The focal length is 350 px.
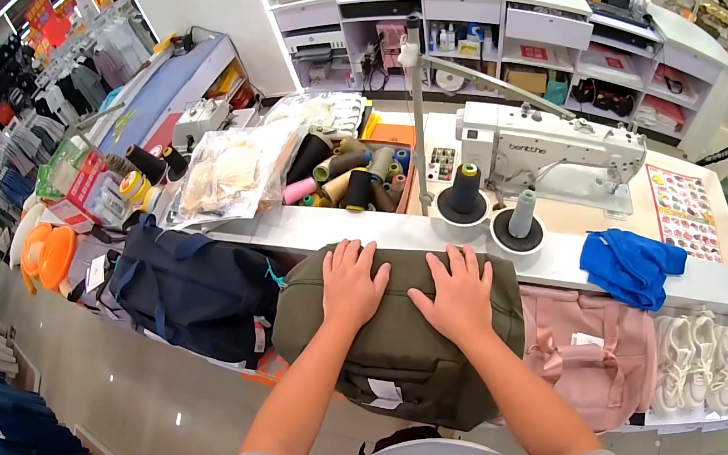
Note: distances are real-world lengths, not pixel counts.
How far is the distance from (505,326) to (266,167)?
25.80 inches

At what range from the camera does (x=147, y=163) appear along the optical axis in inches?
39.92

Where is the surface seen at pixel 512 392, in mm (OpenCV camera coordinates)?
(185, 206, 368)

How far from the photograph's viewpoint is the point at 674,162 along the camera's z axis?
5.299ft

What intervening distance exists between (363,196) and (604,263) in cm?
57.7

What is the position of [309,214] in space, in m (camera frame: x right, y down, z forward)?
(-0.134, -0.032, 0.842)

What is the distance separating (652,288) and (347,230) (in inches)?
27.72

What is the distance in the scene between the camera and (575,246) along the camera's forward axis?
2.164 feet

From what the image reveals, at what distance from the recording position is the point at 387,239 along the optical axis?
2.495 ft

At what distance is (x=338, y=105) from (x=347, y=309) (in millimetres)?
734

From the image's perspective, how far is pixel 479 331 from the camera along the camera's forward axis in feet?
1.499

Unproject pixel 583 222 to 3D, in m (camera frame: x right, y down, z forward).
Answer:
(0.606, -0.031, 0.820)

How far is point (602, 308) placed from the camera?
0.597 meters

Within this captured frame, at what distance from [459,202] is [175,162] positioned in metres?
0.917

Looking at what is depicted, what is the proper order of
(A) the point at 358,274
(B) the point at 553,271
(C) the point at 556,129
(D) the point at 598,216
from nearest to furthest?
1. (A) the point at 358,274
2. (B) the point at 553,271
3. (C) the point at 556,129
4. (D) the point at 598,216

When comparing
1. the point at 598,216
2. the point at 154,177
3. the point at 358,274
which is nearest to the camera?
the point at 358,274

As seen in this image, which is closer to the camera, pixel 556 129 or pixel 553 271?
pixel 553 271

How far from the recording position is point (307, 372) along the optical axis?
42.6 cm

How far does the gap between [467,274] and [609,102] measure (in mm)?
2058

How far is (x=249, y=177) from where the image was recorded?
32.87 inches

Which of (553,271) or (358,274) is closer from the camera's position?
(358,274)

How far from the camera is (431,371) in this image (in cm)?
50.4
